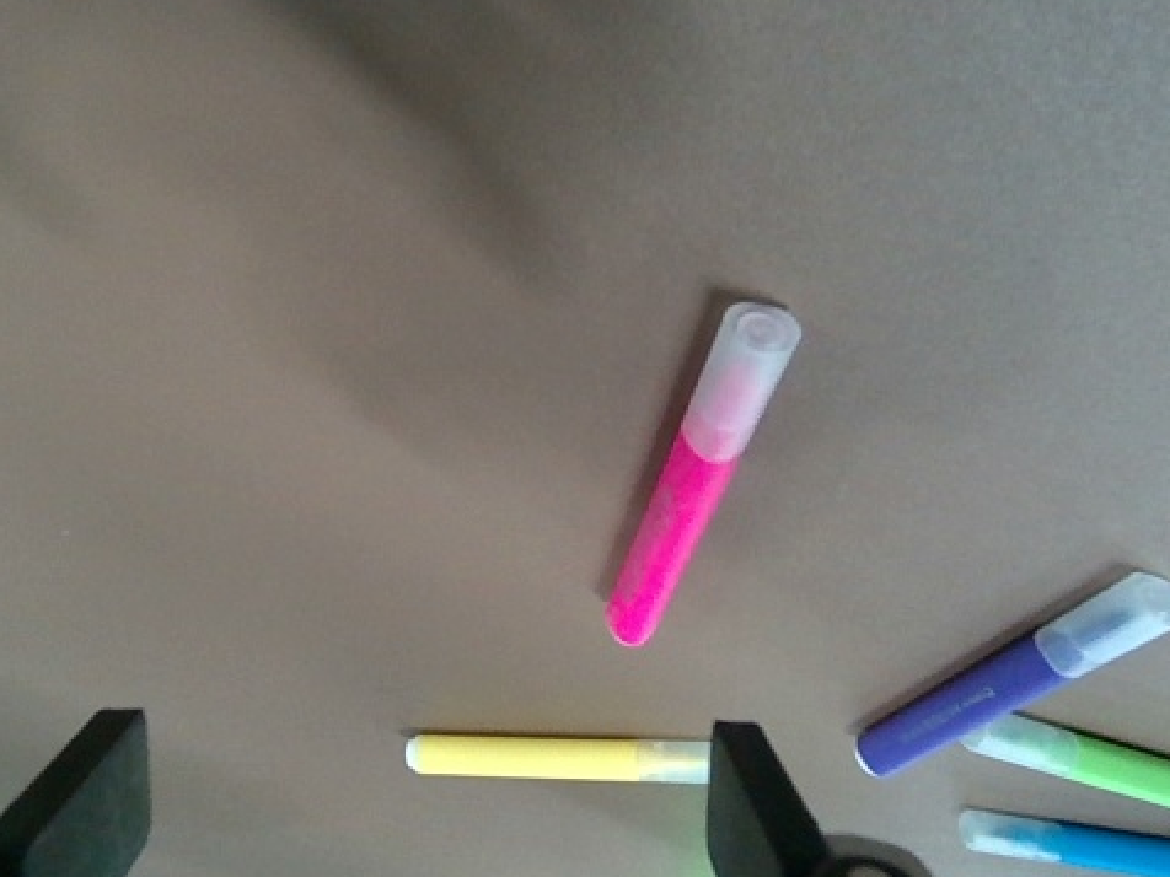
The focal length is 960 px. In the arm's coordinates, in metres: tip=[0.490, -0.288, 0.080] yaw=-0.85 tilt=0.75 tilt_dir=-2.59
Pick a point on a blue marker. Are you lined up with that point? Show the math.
Blue marker: at (1107, 856)
Spot straight below the gripper: (500, 402)
Gap right in the image ≈ 0.237 m
Gap up in the image ≈ -0.227 m
Image right, in the arm's axes = (cos(yaw), sin(yaw)) = (cos(-0.85), sin(-0.85)) = (0.660, -0.751)
Image up, in the arm's axes = (-sin(yaw), cos(yaw)) = (0.751, 0.660)
Move = gap right * image right + gap up * image up = 0.237 * (0.660, -0.751) + (-0.227) * (0.751, 0.660) = (-0.014, -0.328) m
New position = tip + move = (0.490, -0.288) + (-0.014, -0.328) = (0.476, -0.616) m
Distance to move = sqrt((-0.014)^2 + (-0.328)^2) = 0.328 m
Lined up (within 0.02 m)? 0.328 >= 0.02, so no
